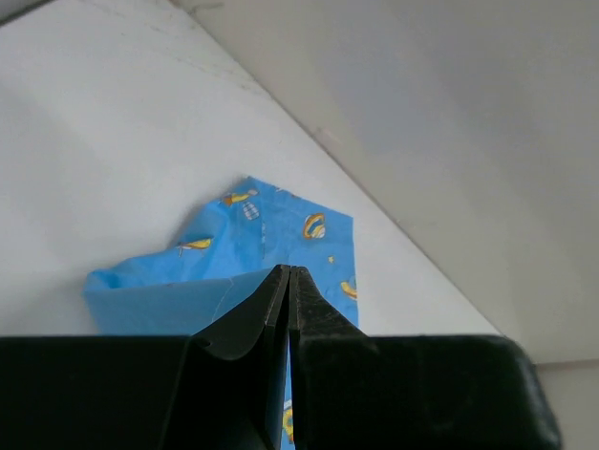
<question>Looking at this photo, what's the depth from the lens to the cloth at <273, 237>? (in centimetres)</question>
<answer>approximately 49.3cm</answer>
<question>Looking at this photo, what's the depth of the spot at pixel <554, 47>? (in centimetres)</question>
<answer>approximately 41.3cm</answer>
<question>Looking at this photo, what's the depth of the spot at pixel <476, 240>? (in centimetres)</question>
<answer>approximately 66.7cm</answer>
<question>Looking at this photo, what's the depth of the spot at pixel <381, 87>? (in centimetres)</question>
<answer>approximately 51.1cm</answer>
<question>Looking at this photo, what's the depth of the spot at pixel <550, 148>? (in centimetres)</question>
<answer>approximately 49.9cm</answer>
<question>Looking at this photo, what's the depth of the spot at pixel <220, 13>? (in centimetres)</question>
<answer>approximately 50.5cm</answer>
